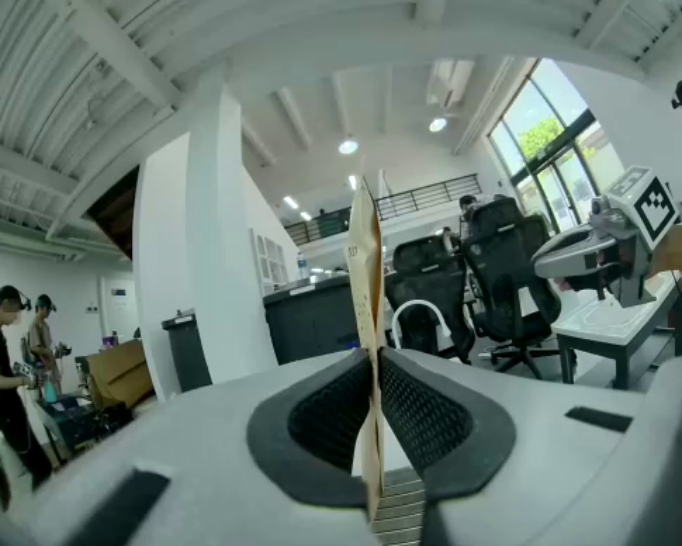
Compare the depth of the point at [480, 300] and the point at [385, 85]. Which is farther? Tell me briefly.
The point at [385, 85] is deeper.
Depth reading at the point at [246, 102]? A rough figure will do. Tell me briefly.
I'd say 1150 mm.
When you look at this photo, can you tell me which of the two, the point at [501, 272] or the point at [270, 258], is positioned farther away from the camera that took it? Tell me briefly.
The point at [270, 258] is further.
